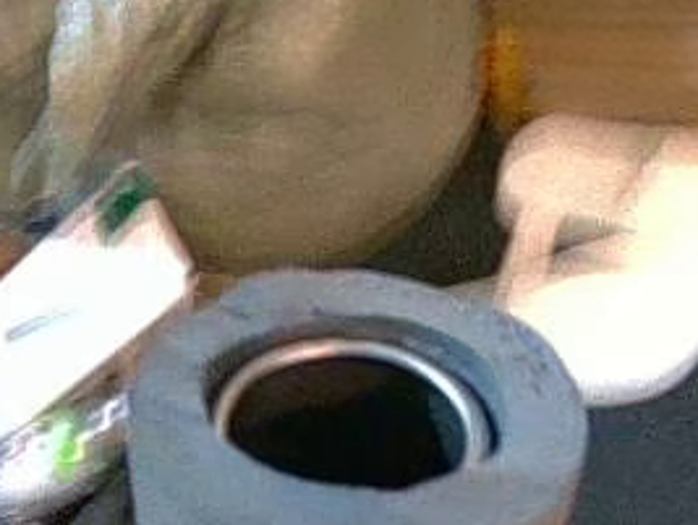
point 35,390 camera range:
73 cm.
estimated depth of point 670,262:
78 cm.
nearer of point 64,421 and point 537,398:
Point 537,398.
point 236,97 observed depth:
69 cm.
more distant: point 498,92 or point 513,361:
Point 498,92.
